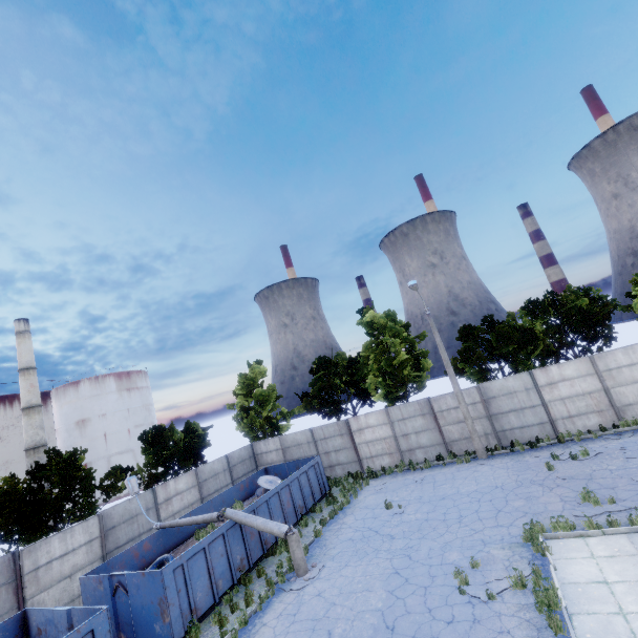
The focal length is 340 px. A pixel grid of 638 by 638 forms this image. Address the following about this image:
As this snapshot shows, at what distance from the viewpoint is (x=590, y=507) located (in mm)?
11074

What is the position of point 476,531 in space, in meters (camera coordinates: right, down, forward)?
(5.49, 7.42, 11.73)

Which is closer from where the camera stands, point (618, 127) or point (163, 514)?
point (163, 514)

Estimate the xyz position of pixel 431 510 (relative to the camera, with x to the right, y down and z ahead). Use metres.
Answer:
(4.80, 8.19, 14.34)

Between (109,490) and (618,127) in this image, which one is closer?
(109,490)

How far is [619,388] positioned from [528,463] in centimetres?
638

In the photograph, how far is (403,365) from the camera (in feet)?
69.6

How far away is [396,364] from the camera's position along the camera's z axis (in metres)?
22.7

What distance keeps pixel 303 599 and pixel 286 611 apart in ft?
2.00

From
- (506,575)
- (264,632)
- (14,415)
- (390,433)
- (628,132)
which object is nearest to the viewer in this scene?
(506,575)

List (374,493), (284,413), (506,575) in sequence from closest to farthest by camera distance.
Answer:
(506,575) < (374,493) < (284,413)

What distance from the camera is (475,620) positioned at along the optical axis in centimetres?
803

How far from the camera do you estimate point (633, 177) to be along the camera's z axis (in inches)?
3060

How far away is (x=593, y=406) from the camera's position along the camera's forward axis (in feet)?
57.8

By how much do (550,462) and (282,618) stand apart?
13099 millimetres

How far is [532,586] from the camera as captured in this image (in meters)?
8.54

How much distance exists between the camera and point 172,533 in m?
15.8

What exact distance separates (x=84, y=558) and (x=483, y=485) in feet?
58.9

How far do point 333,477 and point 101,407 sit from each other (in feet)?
131

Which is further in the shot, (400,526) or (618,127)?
(618,127)

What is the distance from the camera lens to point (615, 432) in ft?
54.3

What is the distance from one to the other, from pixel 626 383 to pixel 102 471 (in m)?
56.1

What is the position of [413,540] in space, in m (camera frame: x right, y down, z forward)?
(3.48, 8.18, 12.38)
